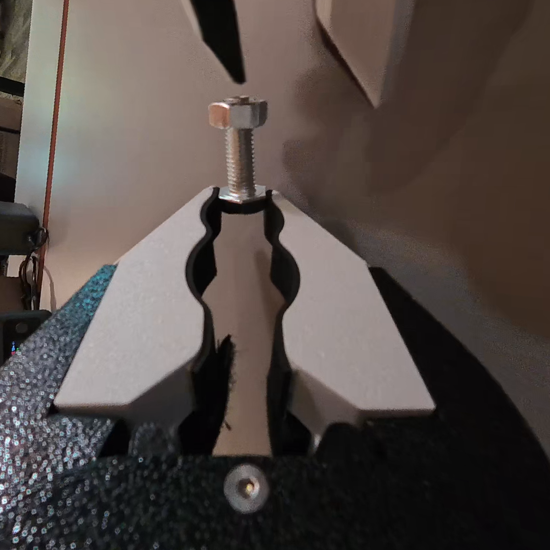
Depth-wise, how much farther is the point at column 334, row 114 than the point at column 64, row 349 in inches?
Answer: 2.3
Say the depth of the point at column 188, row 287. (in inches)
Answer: 3.5
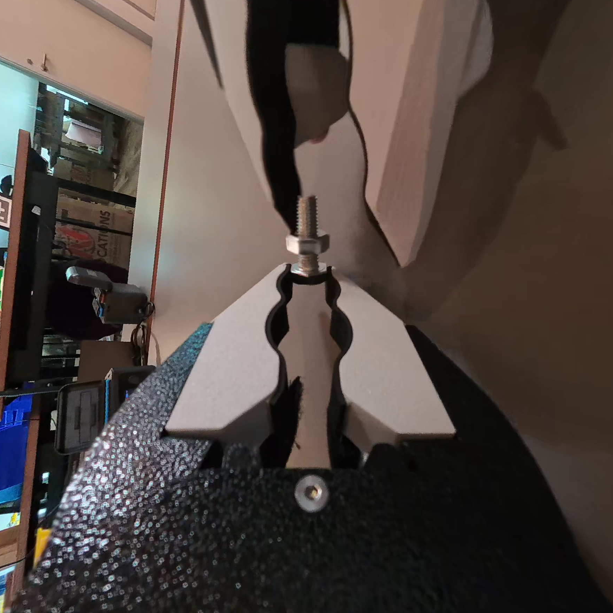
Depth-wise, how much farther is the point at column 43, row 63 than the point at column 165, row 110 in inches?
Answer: 91.0
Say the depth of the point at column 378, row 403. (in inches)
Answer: 2.8
